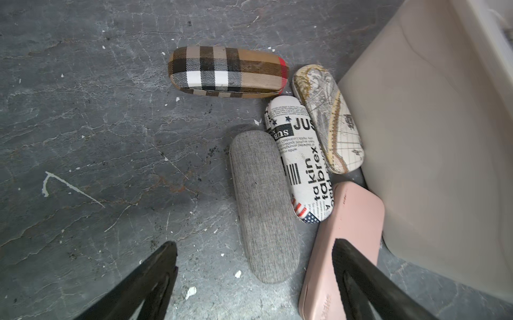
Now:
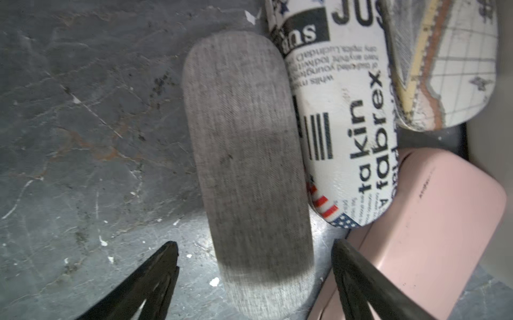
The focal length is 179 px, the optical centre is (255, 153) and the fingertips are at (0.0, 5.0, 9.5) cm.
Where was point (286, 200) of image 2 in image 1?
[282, 204]
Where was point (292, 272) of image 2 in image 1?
[288, 245]
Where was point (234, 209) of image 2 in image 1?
[258, 209]
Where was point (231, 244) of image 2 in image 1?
[256, 229]
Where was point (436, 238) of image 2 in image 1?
[356, 225]
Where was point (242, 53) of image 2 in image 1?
[259, 139]
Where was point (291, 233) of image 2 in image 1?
[286, 222]
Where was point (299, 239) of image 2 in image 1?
[290, 226]
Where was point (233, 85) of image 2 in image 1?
[256, 151]
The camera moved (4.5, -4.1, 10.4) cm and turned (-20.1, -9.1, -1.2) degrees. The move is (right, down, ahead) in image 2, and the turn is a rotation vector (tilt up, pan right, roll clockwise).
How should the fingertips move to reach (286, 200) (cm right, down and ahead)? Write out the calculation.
Same point in image 1: (282, 204)
Lens distortion: small
With the camera's turn undone = (282, 204) rotated by (20.1, 9.1, 1.2) degrees = (310, 141)
Disparity in y = 141 - 200 = -59 px
Pixels from centre = 141 - 153 = -12 px
Depth = (focal length * move down - pixels from centre * move ahead) / disparity = (179 * (-4.1) - (-12) * 10.4) / (-59) = (-733.9 - (-124.8)) / (-59) = -609.1 / (-59) = 10.3 cm
Right of the camera = (x - centre x) * depth / focal length = (286 - 255) * 10.3 / 179 = 1.8 cm
Down from the camera = (y - centre y) * depth / focal length = (200 - 153) * 10.3 / 179 = 2.7 cm
Offset = (right, down, depth) - fingertips = (1.8, 2.7, 10.3) - (0.0, 5.0, 9.5) = (1.8, -2.3, 0.8) cm
Between the fingers? no
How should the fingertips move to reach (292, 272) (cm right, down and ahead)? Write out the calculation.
Same point in image 1: (288, 245)
Lens distortion: small
With the camera's turn undone = (288, 245) rotated by (20.1, 9.1, 1.2) degrees = (312, 178)
Disparity in y = 178 - 272 = -94 px
Pixels from centre = 178 - 153 = 25 px
Depth = (focal length * move down - pixels from centre * move ahead) / disparity = (179 * (-4.1) - 25 * 10.4) / (-94) = (-733.9 - 260) / (-94) = -993.9 / (-94) = 10.6 cm
Right of the camera ≈ 2.2 cm
Down from the camera ≈ 6.6 cm
Offset = (right, down, depth) - fingertips = (2.2, 6.6, 10.6) - (0.0, 5.0, 9.5) = (2.2, 1.6, 1.1) cm
Between the fingers? no
